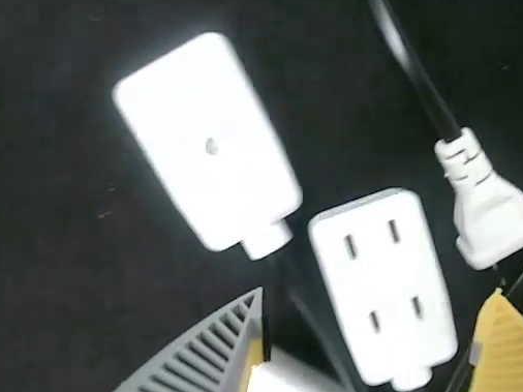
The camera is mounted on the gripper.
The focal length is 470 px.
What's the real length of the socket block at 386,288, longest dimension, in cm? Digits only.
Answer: 5.1
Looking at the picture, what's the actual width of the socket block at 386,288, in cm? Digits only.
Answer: 2.8
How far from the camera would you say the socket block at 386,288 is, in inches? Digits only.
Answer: 4.5
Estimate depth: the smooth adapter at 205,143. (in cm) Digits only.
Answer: 10.8
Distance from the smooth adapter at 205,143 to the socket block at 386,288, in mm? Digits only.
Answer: 55
